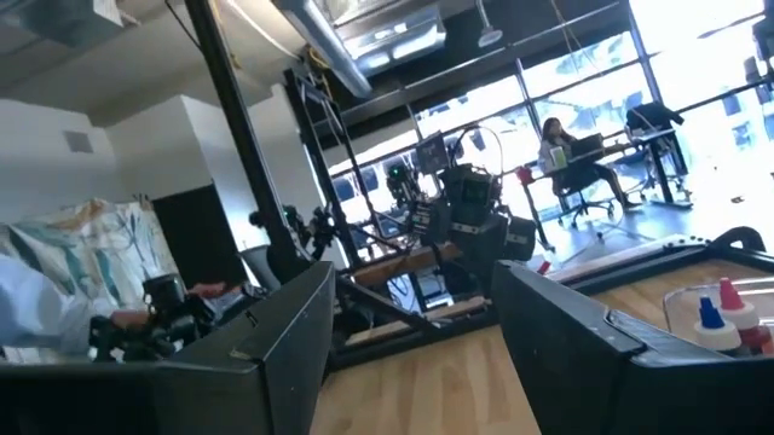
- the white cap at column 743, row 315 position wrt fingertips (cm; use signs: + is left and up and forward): (-28.3, -13.4, 17.7)
